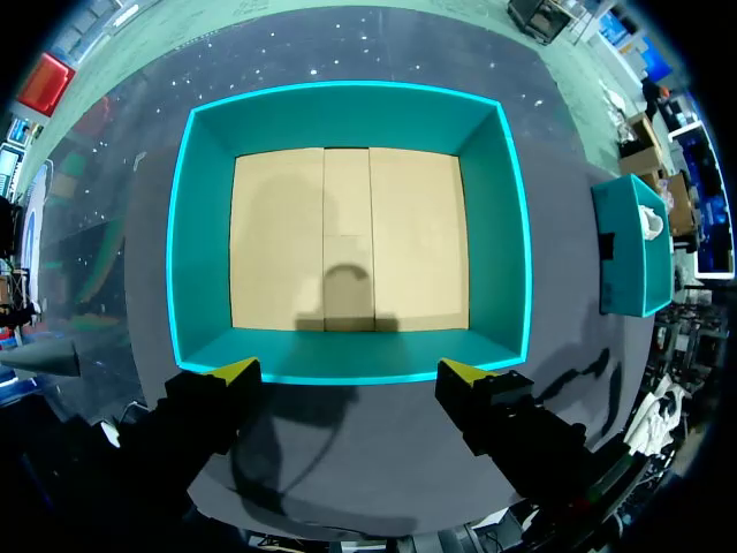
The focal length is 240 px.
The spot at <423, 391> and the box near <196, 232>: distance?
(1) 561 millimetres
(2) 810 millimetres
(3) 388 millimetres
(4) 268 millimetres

(3) 388 millimetres

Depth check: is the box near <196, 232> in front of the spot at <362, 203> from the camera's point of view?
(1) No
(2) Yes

(2) Yes

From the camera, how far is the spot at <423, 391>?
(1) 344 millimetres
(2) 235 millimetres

(1) 344 millimetres

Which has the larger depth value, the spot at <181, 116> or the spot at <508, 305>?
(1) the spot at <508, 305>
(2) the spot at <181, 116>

(2) the spot at <181, 116>

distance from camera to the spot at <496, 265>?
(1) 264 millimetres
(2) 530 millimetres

(1) 264 millimetres

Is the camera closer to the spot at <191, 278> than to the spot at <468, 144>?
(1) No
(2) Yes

(2) Yes

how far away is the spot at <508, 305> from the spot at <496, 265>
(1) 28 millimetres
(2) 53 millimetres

(2) 53 millimetres

